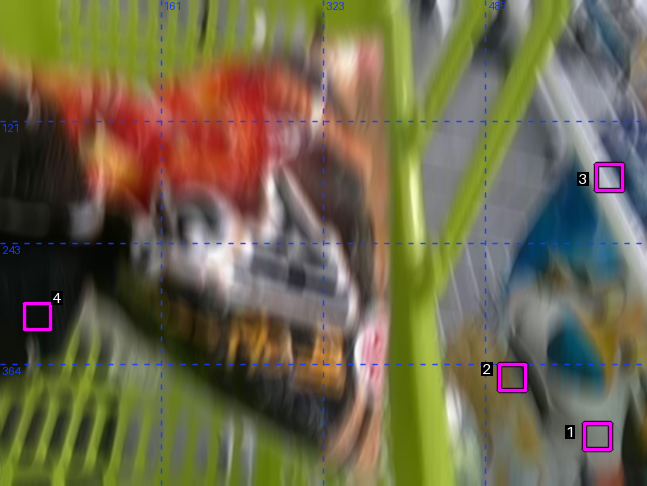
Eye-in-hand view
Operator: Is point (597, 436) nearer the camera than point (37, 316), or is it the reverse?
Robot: Point (37, 316)
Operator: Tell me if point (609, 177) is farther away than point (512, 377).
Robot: No
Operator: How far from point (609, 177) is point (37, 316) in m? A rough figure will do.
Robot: Roughly 0.25 metres
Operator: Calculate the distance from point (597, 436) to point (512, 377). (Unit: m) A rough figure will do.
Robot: Roughly 0.08 metres
